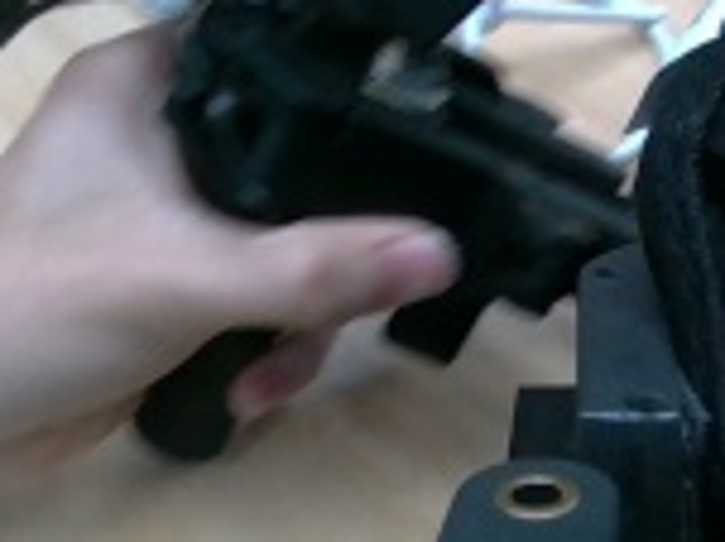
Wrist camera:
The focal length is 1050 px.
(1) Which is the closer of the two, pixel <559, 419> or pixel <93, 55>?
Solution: pixel <559, 419>
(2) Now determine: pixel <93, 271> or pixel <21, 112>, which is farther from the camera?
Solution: pixel <21, 112>
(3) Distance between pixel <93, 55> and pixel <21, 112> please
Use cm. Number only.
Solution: 18.8
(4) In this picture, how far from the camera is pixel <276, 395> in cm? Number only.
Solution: 25.3
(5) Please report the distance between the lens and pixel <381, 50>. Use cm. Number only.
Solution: 21.1
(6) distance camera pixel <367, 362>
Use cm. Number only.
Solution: 28.7
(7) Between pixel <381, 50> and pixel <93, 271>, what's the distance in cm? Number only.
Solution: 7.2
